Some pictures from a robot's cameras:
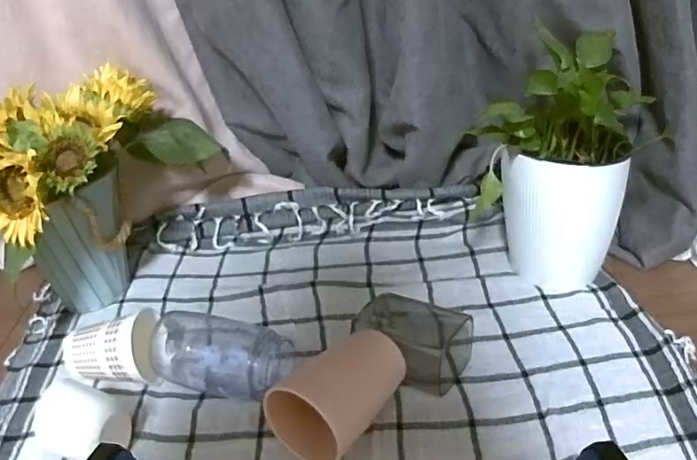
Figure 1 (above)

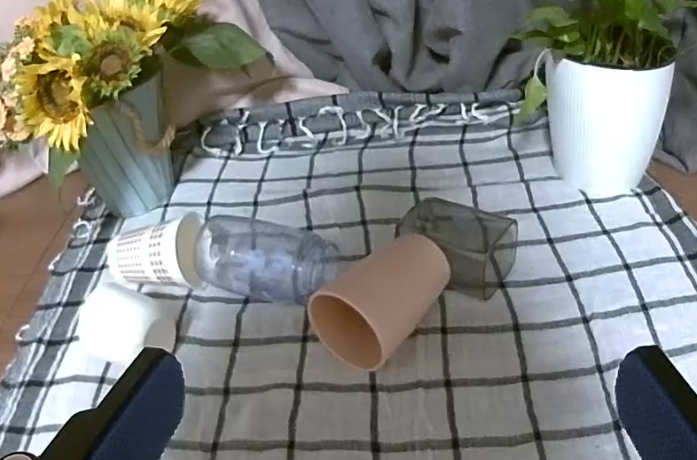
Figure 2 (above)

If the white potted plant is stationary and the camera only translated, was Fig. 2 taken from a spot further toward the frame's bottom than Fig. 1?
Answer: yes
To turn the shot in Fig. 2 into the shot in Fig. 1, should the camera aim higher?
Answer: yes
